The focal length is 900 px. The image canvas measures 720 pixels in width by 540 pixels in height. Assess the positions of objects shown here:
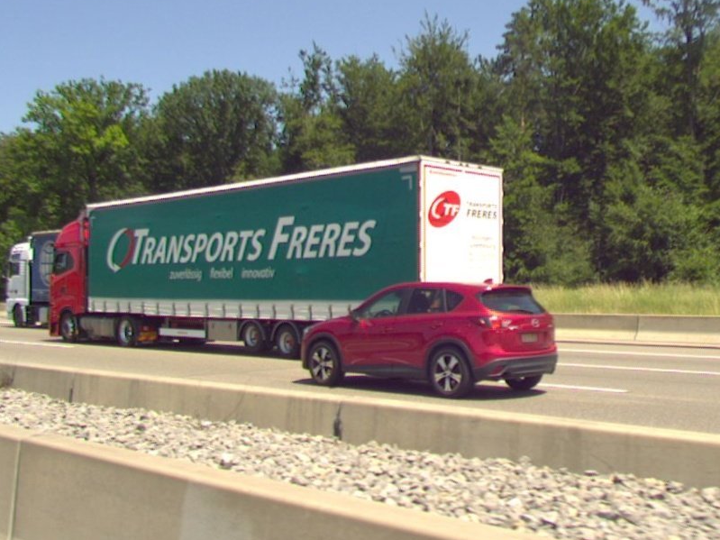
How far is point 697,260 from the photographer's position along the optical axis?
46.4 meters

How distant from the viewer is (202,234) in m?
22.9

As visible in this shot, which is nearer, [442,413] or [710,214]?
[442,413]

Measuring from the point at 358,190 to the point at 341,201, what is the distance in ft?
1.83

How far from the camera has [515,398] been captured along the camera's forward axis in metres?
12.8

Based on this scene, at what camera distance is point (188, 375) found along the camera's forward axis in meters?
17.6

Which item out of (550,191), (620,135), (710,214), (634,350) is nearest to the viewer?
(634,350)

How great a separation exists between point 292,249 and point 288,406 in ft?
27.7

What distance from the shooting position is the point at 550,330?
11.2m

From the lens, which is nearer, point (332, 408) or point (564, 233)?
point (332, 408)

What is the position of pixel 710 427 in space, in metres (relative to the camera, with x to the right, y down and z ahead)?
(3.80, 1.66, 9.41)

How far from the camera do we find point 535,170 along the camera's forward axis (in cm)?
1687

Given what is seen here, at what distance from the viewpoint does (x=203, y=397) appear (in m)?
13.5

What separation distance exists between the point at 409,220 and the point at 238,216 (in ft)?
19.0

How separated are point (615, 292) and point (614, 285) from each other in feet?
0.71

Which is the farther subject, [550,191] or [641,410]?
[550,191]

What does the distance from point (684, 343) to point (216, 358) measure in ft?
46.1

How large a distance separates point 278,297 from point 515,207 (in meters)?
6.46

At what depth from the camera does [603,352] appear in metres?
11.0

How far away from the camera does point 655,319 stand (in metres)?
10.4

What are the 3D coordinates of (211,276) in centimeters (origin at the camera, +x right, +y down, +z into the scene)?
(-362, 15, 2260)

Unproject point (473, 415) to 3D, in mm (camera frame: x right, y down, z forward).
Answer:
(1420, 1743, 11034)

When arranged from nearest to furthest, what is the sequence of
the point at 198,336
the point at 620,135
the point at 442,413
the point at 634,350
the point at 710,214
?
the point at 634,350 < the point at 442,413 < the point at 198,336 < the point at 710,214 < the point at 620,135
